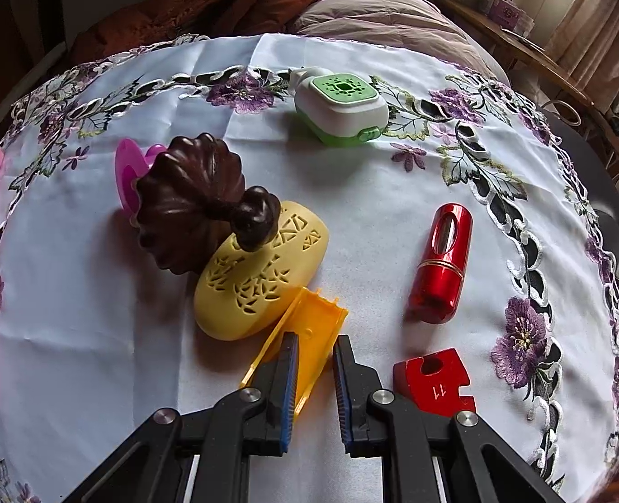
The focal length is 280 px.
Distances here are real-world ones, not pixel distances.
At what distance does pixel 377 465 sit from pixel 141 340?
0.13 m

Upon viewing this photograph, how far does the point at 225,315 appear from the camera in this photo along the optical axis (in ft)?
0.35

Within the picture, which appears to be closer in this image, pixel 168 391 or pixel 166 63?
pixel 168 391

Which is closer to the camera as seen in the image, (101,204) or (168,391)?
(168,391)

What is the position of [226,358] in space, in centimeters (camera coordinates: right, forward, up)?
(-3.8, 11.6, -4.8)

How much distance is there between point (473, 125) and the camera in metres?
0.22

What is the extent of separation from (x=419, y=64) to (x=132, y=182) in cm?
32.4

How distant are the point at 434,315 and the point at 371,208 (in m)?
0.07

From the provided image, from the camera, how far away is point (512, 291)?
146 millimetres

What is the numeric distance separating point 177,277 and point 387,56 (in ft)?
1.03

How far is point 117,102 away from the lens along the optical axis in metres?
0.19

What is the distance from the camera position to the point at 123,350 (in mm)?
110

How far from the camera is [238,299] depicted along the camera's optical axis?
0.351 feet

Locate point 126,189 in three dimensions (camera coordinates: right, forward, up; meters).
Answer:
(-0.092, 0.116, 0.033)

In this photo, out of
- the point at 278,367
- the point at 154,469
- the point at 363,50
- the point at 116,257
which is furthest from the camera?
the point at 363,50

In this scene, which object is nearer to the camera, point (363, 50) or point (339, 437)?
point (339, 437)

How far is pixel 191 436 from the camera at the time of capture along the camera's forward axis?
0.06 meters

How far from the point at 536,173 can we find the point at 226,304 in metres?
0.30

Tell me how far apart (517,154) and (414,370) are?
0.25 m

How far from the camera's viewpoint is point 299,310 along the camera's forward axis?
0.12m

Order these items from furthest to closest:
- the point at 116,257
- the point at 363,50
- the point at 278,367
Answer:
the point at 363,50 > the point at 116,257 > the point at 278,367

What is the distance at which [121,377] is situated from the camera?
10.4 centimetres

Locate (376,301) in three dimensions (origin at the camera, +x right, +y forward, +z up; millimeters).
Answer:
(34, 137, -26)
